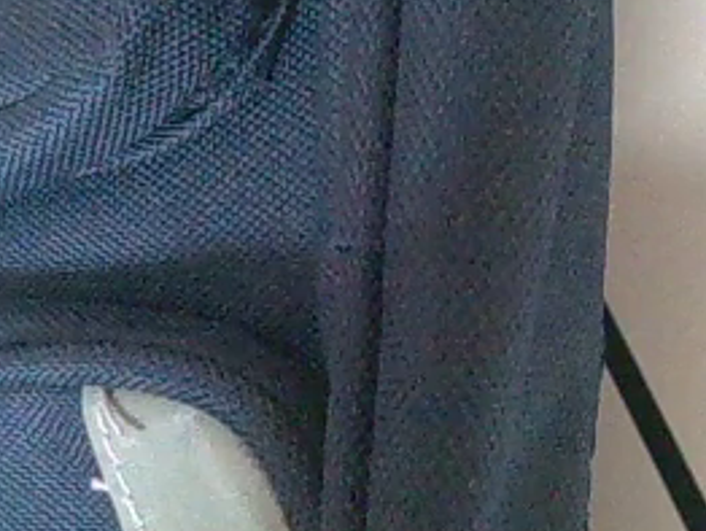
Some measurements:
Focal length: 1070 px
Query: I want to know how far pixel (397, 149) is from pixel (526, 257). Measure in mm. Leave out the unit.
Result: 12
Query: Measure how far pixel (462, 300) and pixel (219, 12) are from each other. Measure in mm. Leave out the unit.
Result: 53
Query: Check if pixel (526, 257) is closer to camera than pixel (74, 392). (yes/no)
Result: Yes
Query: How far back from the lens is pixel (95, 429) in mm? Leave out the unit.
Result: 118
